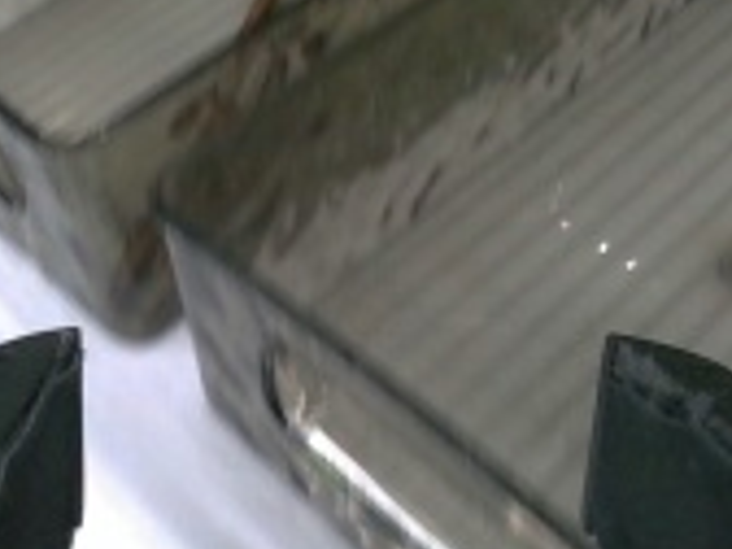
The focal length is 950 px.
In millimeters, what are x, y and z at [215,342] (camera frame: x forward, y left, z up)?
(206, 33, -15)

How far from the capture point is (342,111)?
0.223m

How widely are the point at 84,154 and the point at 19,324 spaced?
8.4 cm

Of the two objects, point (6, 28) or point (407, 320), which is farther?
point (6, 28)

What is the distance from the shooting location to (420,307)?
26.2 cm

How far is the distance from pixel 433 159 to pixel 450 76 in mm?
27

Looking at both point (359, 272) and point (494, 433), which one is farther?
point (359, 272)

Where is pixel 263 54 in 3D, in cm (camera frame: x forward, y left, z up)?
(22.1, 2.4, 5.1)

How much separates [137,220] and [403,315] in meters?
0.079

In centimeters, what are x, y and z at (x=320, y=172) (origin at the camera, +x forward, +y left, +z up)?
(23.1, 1.2, 2.5)

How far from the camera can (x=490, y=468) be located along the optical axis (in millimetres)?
148

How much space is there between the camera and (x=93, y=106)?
1.031ft

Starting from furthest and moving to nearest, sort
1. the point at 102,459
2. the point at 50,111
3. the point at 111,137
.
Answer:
the point at 50,111, the point at 102,459, the point at 111,137

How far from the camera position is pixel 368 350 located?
253mm

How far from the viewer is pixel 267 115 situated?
204mm

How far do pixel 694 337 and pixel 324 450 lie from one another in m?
0.112

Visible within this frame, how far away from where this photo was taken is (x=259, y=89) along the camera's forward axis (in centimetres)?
22.6

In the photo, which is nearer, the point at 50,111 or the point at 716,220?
the point at 716,220

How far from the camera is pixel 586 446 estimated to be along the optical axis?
0.774ft

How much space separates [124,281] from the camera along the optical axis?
232mm

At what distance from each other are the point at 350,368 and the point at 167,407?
9.7 centimetres

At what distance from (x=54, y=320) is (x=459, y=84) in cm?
12.8

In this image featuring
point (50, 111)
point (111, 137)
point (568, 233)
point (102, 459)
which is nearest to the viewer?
point (111, 137)
